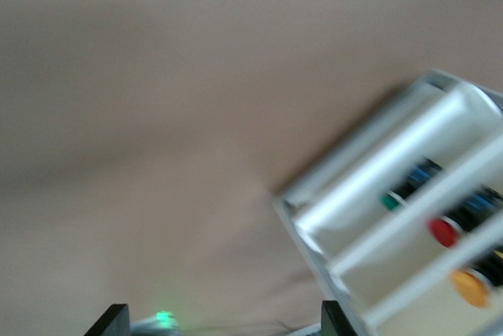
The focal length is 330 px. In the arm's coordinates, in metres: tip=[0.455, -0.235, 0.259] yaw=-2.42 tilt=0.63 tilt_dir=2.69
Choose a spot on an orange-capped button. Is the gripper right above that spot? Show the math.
Orange-capped button: pixel (471, 287)
Where the gripper would land: (171, 102)
Gap right in the image ≈ 0.231 m
Gap up in the image ≈ -0.111 m
Image right, in the arm's axes = (cos(yaw), sin(yaw)) = (cos(-2.42), sin(-2.42)) = (-0.751, -0.661)
Image up, in the arm's axes = (-sin(yaw), cos(yaw)) = (0.661, -0.751)
Move = gap right * image right + gap up * image up = 0.231 * (-0.751, -0.661) + (-0.111) * (0.661, -0.751) = (-0.247, -0.069) m
Target = tip + move = (0.455, -0.235) + (-0.247, -0.069) = (0.208, -0.304) m
Length of the move = sqrt((-0.247)^2 + (-0.069)^2) = 0.256 m
Lined up (within 0.02 m)? 0.256 >= 0.02, so no
